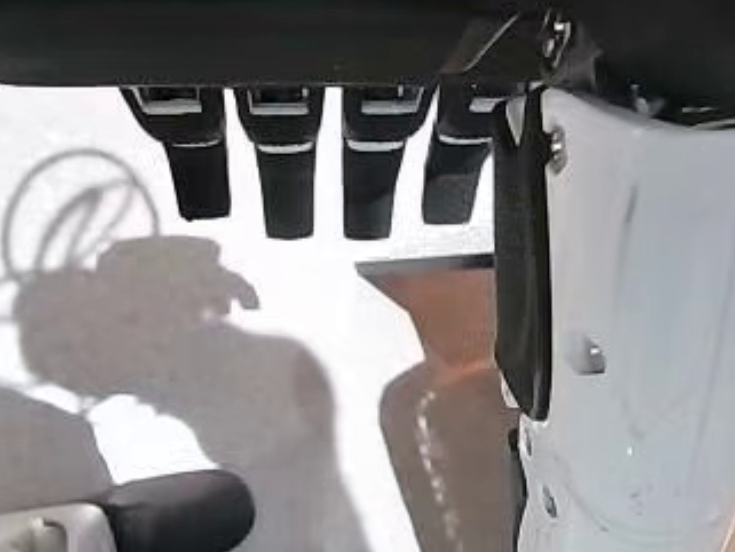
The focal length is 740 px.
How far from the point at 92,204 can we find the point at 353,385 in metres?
0.243

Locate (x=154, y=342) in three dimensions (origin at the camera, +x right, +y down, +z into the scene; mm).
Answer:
(-159, 49, 550)

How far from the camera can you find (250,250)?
0.585 metres

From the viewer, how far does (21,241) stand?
533 mm

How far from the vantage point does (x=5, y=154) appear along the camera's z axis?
0.540m

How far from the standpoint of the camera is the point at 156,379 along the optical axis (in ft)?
1.792

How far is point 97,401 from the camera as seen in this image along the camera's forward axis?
0.531 meters

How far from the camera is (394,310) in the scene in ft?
2.016

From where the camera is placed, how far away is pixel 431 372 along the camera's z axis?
613mm

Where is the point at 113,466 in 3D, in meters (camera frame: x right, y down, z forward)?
(-0.183, 0.136, 0.527)

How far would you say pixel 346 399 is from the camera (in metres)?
0.588

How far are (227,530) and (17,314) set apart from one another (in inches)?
8.49

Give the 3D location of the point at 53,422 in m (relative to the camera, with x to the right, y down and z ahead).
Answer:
(-0.222, 0.103, 0.520)

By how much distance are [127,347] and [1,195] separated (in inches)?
5.59

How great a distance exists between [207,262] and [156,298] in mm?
47

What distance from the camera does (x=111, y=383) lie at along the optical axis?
53.6 centimetres
